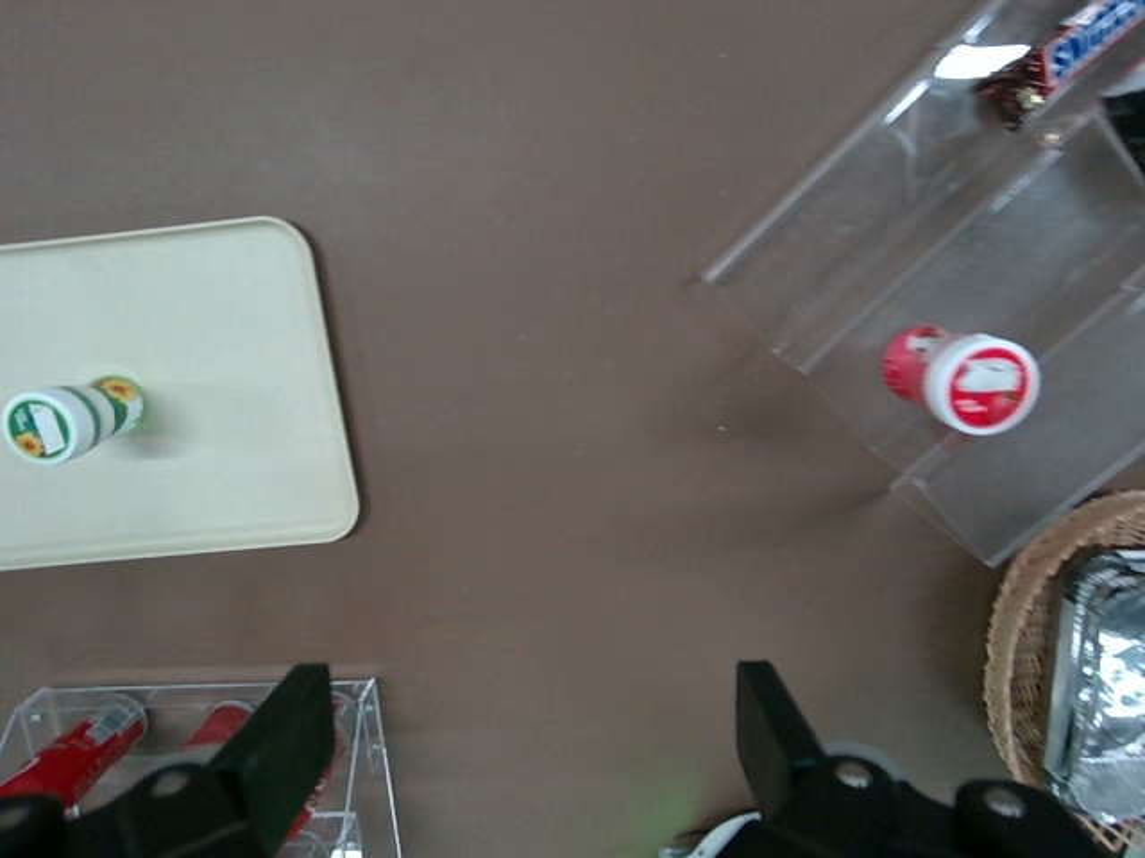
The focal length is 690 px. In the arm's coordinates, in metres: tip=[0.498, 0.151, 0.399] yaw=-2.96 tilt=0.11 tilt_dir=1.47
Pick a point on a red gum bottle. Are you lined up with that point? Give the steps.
Red gum bottle: at (966, 379)
Going straight down, the gripper lands at: (586, 378)
Error right in the picture ≈ 0.212 m
Error up in the picture ≈ 0.024 m
Picture right, in the arm's axes = (cos(yaw), sin(yaw)) = (cos(-2.96), sin(-2.96)) = (-0.984, -0.181)
Picture up, in the arm's axes = (-sin(yaw), cos(yaw)) = (0.181, -0.984)
Move = error right × picture right + error up × picture up = 0.212 × (-0.984, -0.181) + 0.024 × (0.181, -0.984) = (-0.204, -0.062) m
New position = tip + move = (0.498, 0.151) + (-0.204, -0.062) = (0.294, 0.089) m
Length of the move = √((-0.204)² + (-0.062)²) = 0.213 m
Lined up (within 0.02 m)? 0.213 ≥ 0.02, so no
